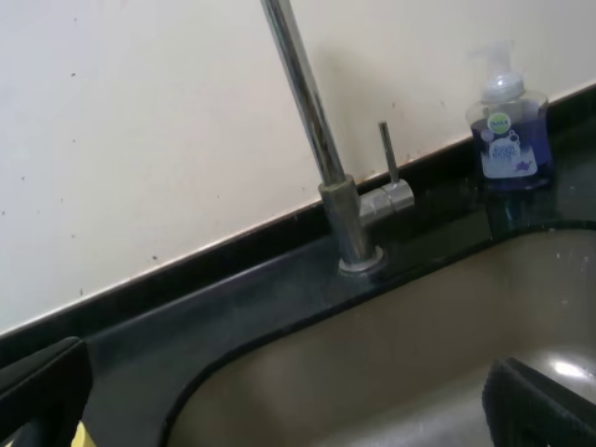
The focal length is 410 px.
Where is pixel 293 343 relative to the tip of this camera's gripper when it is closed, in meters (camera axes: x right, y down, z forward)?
(-0.002, 0.070, 0.241)

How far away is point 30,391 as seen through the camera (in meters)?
0.07

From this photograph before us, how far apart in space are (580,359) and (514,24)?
32.4cm

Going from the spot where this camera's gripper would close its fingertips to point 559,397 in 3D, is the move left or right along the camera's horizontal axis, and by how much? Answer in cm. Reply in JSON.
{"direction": "right", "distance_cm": 4.9}

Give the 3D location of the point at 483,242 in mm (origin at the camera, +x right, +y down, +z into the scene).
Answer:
(154, 16, 339)

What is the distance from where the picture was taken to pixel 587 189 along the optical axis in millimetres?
351

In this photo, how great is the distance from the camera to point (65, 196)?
401 millimetres

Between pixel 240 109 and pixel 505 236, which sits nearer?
pixel 505 236

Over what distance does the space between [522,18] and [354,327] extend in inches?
13.85

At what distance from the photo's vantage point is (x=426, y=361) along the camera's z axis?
14.20 inches

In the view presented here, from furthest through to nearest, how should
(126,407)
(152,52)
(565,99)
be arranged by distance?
(565,99), (152,52), (126,407)

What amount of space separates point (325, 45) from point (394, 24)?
0.230 feet

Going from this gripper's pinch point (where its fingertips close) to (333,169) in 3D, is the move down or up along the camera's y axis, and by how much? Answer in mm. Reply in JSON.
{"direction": "up", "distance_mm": 76}

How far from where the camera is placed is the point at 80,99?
37.4 cm

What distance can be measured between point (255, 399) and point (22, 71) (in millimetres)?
358

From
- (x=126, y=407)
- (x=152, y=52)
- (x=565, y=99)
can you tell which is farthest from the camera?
(x=565, y=99)

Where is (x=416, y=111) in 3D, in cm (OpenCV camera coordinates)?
(12.3, -11.7, 42.5)

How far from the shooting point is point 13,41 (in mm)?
352

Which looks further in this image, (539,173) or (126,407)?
(539,173)

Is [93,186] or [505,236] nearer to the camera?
[505,236]

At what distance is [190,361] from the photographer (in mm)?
343

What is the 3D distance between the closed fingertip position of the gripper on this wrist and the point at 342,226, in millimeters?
264

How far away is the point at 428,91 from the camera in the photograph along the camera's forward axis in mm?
421

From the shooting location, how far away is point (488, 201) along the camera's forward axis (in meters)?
0.39

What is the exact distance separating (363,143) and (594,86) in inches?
10.06

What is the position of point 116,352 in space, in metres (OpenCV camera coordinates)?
(-0.181, 0.128, 0.395)

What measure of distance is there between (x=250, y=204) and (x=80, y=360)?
34.1cm
